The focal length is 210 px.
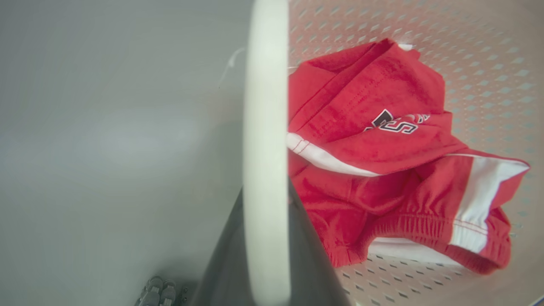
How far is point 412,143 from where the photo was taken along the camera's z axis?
16.3cm

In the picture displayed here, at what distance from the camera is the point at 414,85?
18.2 centimetres

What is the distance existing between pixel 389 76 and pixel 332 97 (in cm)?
5.3

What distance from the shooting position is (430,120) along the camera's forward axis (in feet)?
0.566

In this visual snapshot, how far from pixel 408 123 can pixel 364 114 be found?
0.114ft

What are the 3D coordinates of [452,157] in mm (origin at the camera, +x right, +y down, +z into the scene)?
(138, -5, 155)

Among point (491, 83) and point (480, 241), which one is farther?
point (491, 83)

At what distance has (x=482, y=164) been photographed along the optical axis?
0.146 metres

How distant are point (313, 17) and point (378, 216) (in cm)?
16.8

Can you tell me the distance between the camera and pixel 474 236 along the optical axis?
0.133 metres

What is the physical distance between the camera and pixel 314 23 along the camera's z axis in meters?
0.164

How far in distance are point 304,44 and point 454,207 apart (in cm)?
17.1

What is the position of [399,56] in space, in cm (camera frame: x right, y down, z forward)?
(11.0, -9.4, 17.7)

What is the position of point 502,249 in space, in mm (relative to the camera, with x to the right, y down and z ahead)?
(155, 57, 131)

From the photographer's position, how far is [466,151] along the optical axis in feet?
0.519

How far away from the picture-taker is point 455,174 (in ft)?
0.494

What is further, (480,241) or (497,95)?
(497,95)

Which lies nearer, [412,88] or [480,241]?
[480,241]

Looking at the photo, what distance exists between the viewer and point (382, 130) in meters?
0.167

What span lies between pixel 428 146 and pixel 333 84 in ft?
0.304

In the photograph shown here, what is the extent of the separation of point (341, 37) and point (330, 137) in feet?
0.302
